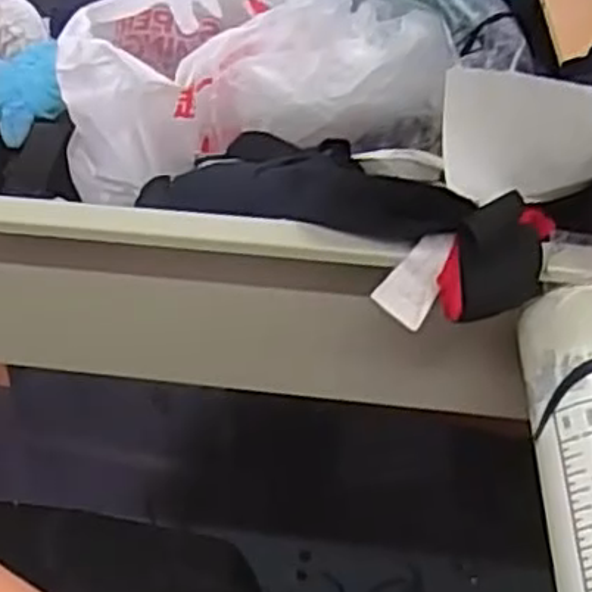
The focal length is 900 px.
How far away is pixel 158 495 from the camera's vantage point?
4.738ft

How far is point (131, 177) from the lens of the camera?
2.067 feet

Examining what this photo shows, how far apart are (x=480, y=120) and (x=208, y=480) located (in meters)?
1.012

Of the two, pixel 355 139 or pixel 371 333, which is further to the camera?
pixel 355 139

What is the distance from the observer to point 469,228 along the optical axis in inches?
19.98

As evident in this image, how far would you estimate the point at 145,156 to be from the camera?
62.0 centimetres

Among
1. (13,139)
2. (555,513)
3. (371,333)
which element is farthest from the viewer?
(13,139)

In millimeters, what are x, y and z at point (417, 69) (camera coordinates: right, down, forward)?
(81, -154, 629)

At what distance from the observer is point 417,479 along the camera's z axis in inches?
53.98

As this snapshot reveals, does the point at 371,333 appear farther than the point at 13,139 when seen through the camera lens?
No

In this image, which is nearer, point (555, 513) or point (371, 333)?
point (555, 513)

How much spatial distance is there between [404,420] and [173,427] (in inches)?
13.86

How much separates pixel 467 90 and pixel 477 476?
0.920 meters

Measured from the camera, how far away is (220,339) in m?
0.600

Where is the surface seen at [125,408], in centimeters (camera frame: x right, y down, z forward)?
(-26.5, 17.4, 136.7)

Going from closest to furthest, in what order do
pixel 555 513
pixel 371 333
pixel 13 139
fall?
pixel 555 513
pixel 371 333
pixel 13 139

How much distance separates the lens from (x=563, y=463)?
452 millimetres

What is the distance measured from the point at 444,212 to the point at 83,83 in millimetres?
276

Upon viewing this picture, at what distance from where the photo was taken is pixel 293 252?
1.716 feet

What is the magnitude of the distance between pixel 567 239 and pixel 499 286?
5.1cm

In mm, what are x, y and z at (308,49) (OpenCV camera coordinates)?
(7, -170, 626)

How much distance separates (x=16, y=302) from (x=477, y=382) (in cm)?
30.8

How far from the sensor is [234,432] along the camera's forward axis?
1.379 m
